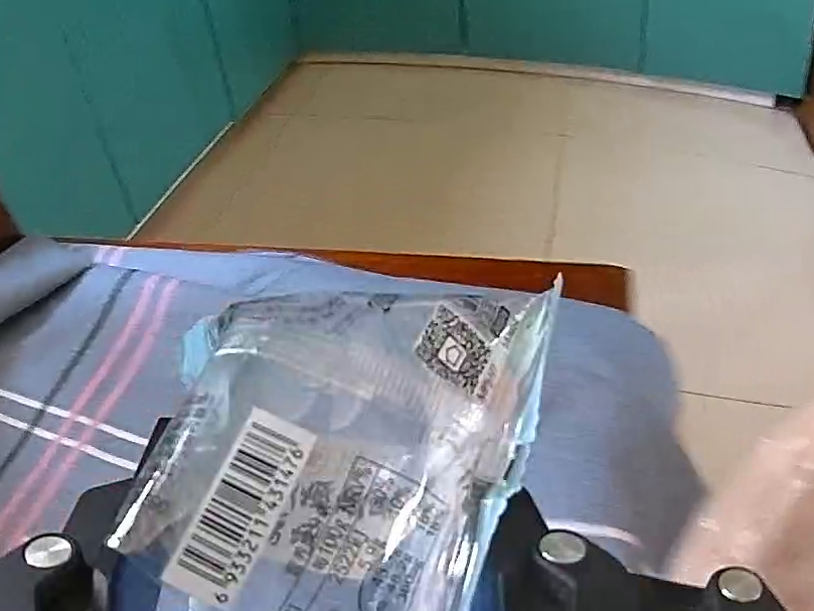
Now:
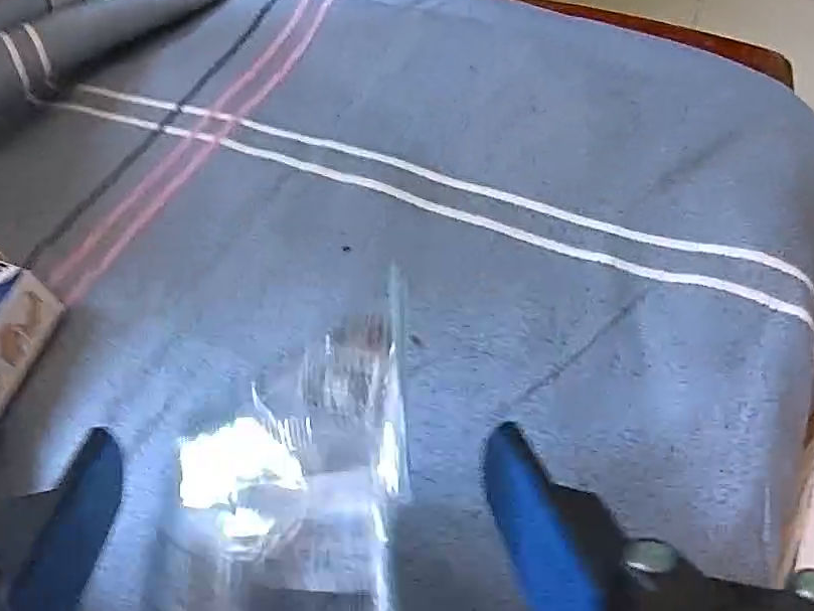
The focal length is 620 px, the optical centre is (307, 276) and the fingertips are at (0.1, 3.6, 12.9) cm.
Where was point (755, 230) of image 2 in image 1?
[576, 502]
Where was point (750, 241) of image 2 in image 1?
[570, 511]
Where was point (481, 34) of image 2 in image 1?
[314, 314]
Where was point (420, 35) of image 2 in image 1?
[254, 324]
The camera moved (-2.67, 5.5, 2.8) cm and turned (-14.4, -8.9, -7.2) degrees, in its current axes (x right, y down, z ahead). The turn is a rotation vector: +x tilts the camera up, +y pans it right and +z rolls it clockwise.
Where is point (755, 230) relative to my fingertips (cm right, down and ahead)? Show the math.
Same point in image 1: (576, 502)
Lens distortion: too large to triangulate
Depth: about 16.1 cm
Right of the camera: about 14.4 cm
Down from the camera: about -1.5 cm
From the fingertips = (right, down, depth) - fingertips = (14.4, -1.5, 16.1) - (0.1, 3.6, 12.9) = (14.3, -5.1, 3.2) cm
Between the fingers? no
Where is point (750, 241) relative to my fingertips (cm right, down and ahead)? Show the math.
Same point in image 1: (570, 511)
Lens distortion: too large to triangulate
Depth: about 15.9 cm
Right of the camera: about 14.0 cm
Down from the camera: about -1.1 cm
From the fingertips = (right, down, depth) - fingertips = (14.0, -1.1, 15.9) - (0.1, 3.6, 12.9) = (13.9, -4.7, 3.0) cm
Between the fingers? no
